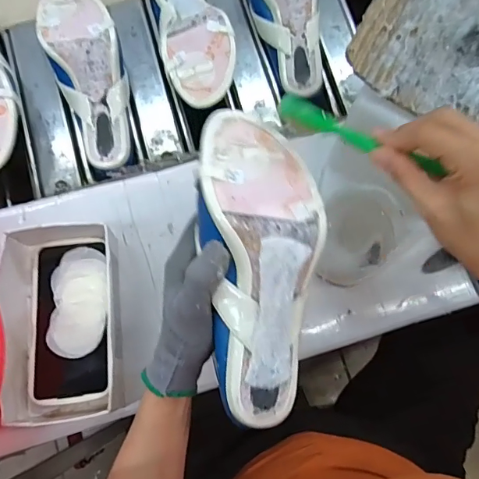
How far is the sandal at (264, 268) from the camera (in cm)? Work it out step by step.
Endpoints: (256, 118), (256, 429)
Physical size ≈ 22.3 cm
Size in pixels = 429 - 118 = 311 px
Focal length ≈ 440 px
Distance = focal length × physical size / size in pixels = 440 × 22.3 / 311 = 31.5 cm
